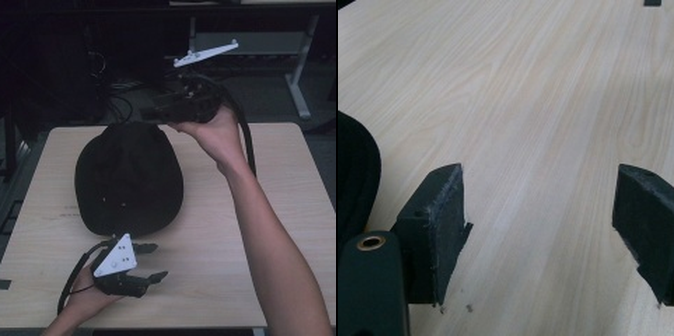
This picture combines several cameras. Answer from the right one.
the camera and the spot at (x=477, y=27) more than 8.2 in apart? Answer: Yes
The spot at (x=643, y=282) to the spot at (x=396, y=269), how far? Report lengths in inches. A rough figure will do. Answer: It comes to 6 in.
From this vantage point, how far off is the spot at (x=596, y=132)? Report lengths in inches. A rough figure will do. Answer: Roughly 10 in.
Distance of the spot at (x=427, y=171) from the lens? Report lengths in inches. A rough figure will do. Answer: Around 9 in.
